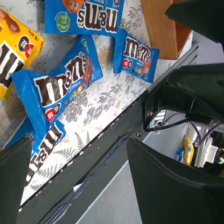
(1) Give me the side offset to the blue bag located at [59, 86], measured from the fingertips. I need it in inches.
Solution: 0.8 inches to the left
(2) Suppose you drive the end effector forward by 4.9 inches. Would you still come up short of the blue bag located at [59, 86]? Yes or no?
Solution: No
